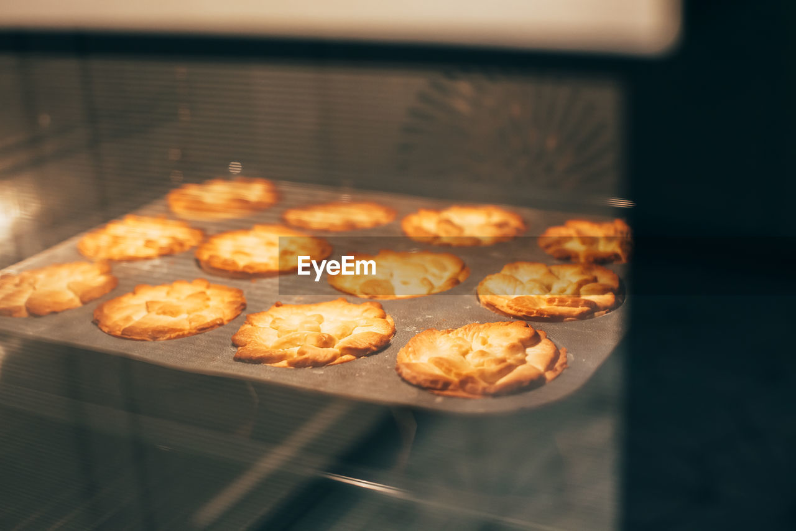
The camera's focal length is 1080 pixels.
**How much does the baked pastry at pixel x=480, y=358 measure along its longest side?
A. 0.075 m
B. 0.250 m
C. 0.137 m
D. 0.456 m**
A

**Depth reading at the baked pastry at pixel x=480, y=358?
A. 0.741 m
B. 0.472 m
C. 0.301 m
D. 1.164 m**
B

